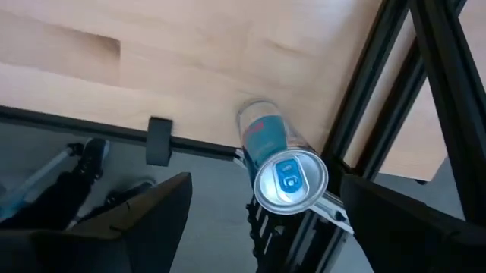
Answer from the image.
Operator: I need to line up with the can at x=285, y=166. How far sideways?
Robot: 1.8 cm right
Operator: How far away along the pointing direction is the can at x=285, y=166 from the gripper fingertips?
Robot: 5.1 cm
